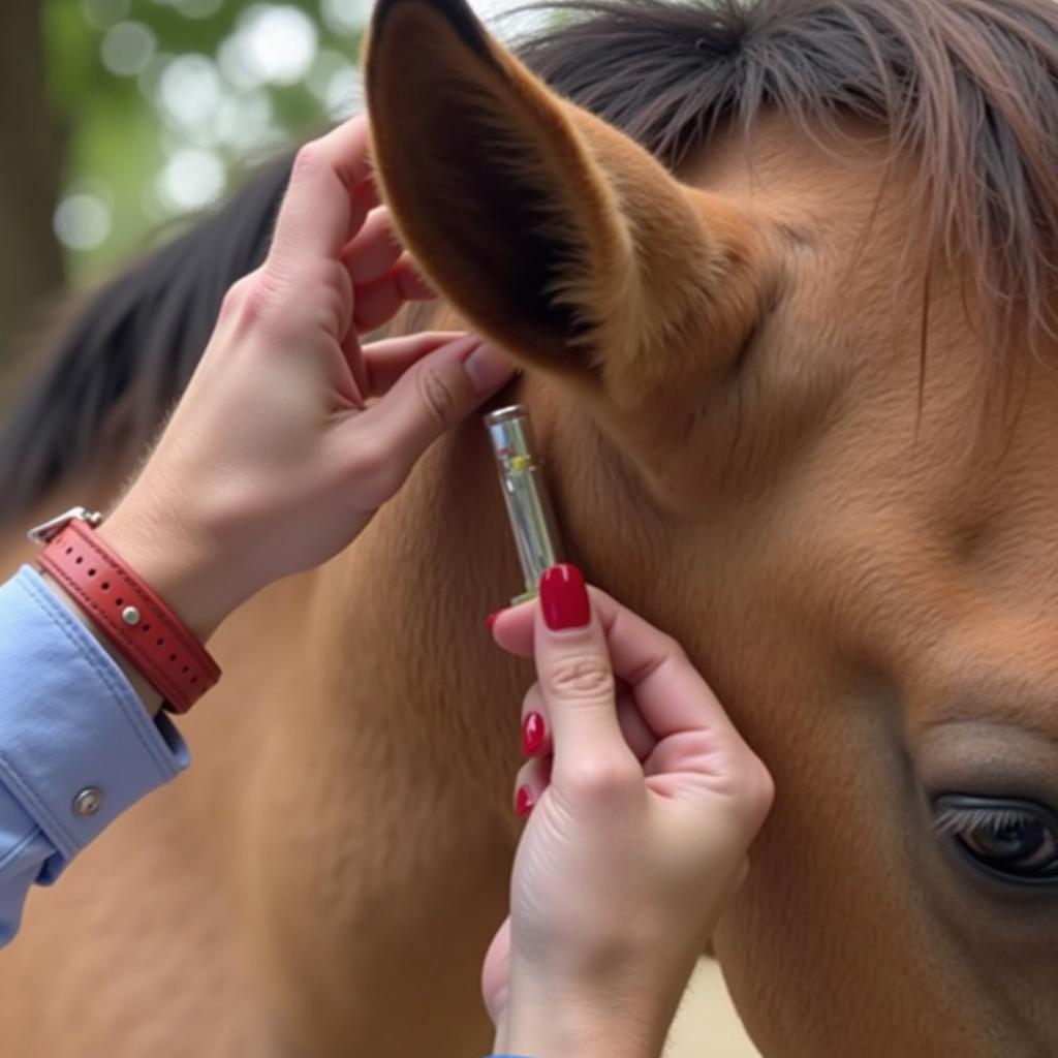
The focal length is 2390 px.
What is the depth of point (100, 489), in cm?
84.9
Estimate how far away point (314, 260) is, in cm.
66.2
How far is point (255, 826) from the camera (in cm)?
77.2
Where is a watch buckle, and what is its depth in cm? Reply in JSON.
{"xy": [62, 523], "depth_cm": 67.3}
